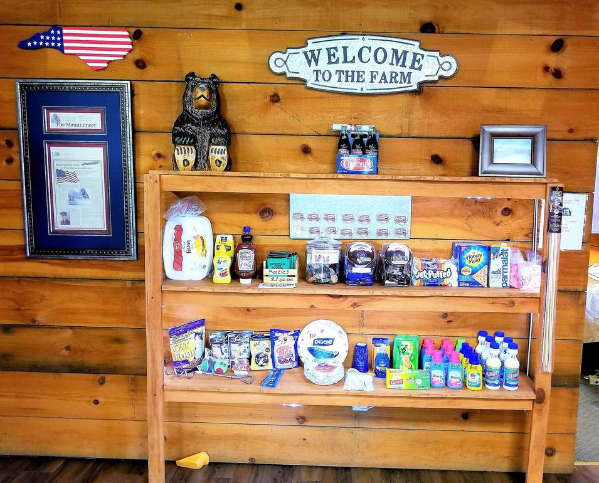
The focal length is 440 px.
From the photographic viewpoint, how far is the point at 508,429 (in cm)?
211

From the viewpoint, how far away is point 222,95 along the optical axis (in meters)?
1.97

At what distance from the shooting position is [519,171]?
183cm

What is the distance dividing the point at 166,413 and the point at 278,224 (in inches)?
42.0

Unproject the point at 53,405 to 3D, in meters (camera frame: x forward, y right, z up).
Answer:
(2.16, -1.20, -0.80)

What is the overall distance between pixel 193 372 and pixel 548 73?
2.01 metres

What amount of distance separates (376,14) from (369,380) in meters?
1.57

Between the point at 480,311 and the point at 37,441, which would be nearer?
the point at 480,311

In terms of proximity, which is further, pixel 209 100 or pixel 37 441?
pixel 37 441

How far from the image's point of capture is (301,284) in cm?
185

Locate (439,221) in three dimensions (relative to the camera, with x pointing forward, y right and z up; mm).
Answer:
(2014, 636, 90)

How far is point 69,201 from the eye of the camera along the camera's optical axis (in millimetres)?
2012

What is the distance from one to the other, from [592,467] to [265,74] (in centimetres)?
244

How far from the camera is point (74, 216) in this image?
202 cm

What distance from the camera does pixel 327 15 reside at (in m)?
1.92

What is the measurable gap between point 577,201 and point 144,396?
2194 millimetres

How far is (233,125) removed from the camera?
6.50ft

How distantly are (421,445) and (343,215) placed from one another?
3.84ft

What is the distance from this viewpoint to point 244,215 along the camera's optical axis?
6.68ft

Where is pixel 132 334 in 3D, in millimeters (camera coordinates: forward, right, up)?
(2105, -793, -438)
